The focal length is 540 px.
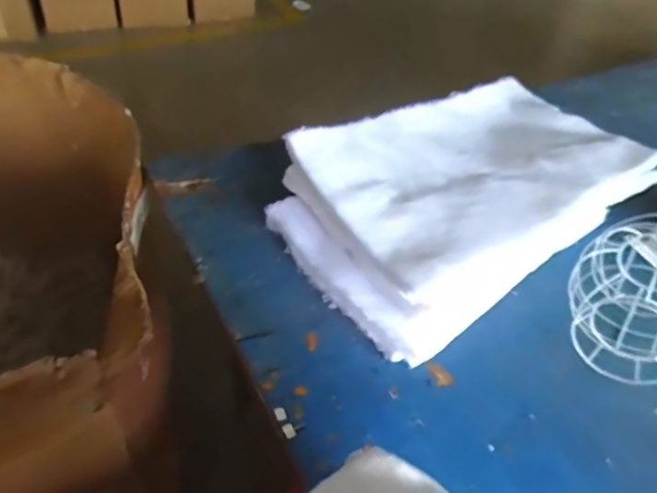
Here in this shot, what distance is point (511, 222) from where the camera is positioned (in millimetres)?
602

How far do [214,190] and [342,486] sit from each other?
18.76 inches

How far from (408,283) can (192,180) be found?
36.6 cm

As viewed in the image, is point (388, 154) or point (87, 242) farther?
point (87, 242)

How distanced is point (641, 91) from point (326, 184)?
793mm

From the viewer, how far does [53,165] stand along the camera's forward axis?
1099 millimetres

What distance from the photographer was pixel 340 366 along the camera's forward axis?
0.547 metres

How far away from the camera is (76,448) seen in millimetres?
611

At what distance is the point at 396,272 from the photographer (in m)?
0.547

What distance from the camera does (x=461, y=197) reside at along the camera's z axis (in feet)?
2.073

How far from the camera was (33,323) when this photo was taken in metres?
1.139

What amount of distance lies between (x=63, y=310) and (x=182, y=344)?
0.502 m

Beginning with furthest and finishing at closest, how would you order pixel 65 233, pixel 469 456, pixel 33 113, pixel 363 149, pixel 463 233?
pixel 65 233
pixel 33 113
pixel 363 149
pixel 463 233
pixel 469 456

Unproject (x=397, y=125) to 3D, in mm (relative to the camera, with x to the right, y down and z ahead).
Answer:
(90, -160, 720)

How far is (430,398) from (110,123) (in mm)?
772

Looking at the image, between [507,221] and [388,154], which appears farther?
[388,154]

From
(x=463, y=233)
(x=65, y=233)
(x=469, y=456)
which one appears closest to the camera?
(x=469, y=456)

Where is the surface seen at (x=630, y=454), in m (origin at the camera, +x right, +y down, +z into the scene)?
(0.281, 0.194, 0.514)

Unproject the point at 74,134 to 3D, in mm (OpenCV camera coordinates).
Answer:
(-486, -214, 1032)

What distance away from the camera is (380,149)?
0.679m

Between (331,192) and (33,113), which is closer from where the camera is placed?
(331,192)

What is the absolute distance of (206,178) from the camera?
76.2 cm

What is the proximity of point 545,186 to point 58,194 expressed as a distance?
96.4 cm
